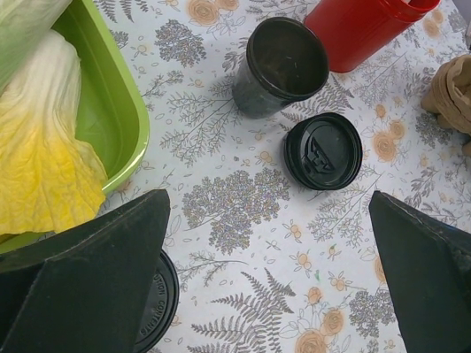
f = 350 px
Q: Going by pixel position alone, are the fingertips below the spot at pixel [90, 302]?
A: No.
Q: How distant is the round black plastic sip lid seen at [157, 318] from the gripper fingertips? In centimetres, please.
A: About 15.9 cm.
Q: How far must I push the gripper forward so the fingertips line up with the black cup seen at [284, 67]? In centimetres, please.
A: About 26.5 cm.
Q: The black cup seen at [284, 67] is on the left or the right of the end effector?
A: Right.
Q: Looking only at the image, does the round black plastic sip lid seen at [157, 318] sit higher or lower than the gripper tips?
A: Lower.
